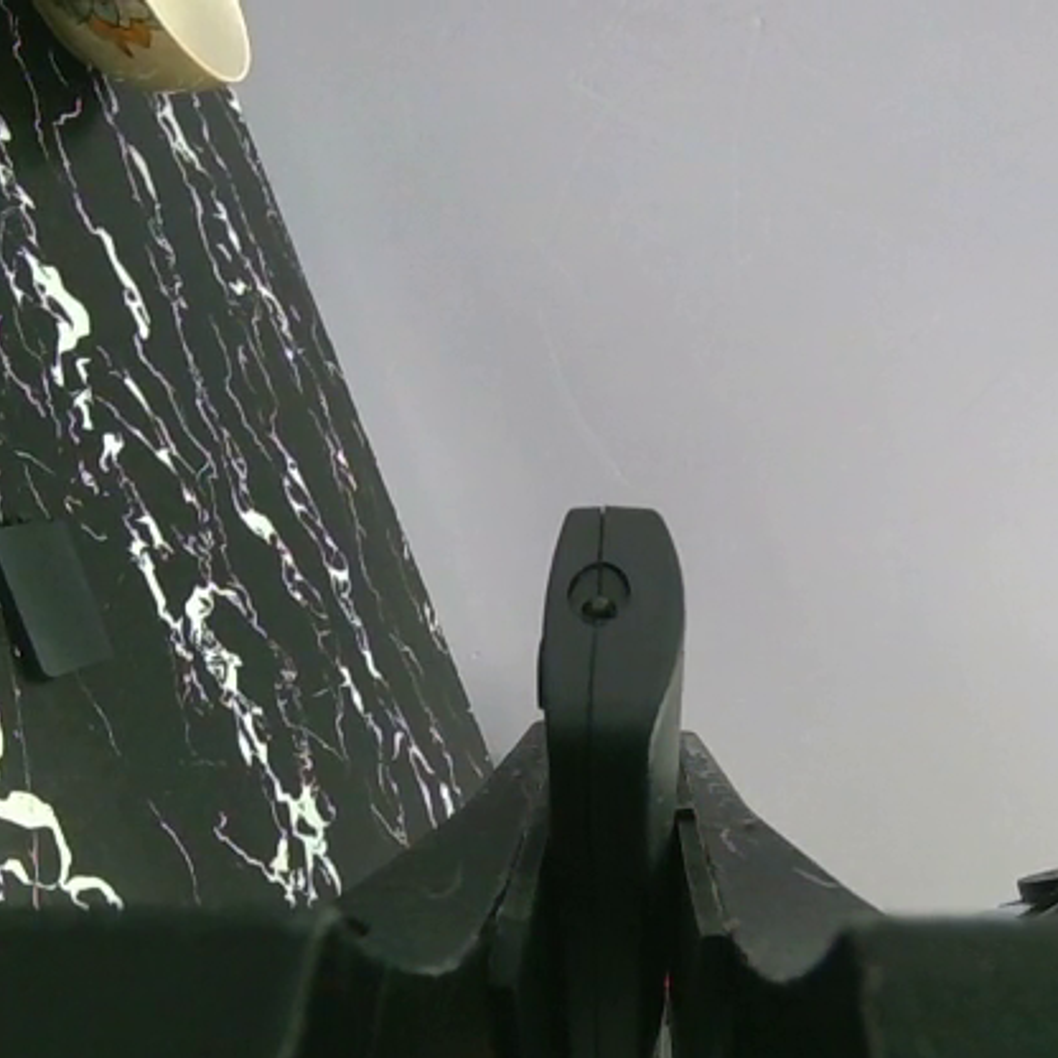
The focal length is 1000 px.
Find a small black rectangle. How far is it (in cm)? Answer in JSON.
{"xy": [54, 621], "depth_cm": 35.9}
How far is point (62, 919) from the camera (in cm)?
3.4
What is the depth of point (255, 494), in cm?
52.3
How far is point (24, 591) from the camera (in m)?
0.349
